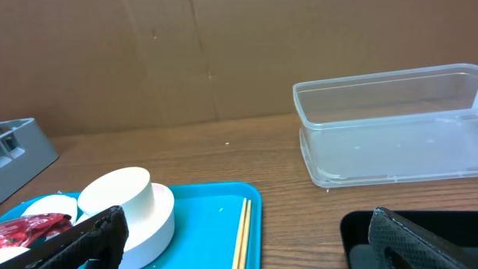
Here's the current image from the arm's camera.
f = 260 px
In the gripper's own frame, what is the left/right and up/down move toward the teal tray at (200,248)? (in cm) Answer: 5.6 centimetres to the left, then 18.9 centimetres down.
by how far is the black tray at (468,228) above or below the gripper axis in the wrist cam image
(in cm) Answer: 12.3 centimetres down.
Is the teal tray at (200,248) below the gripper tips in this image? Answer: Yes.
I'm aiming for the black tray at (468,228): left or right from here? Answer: Right.
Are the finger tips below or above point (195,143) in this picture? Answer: Below.
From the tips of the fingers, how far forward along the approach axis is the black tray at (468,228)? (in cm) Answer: 11.4 centimetres.
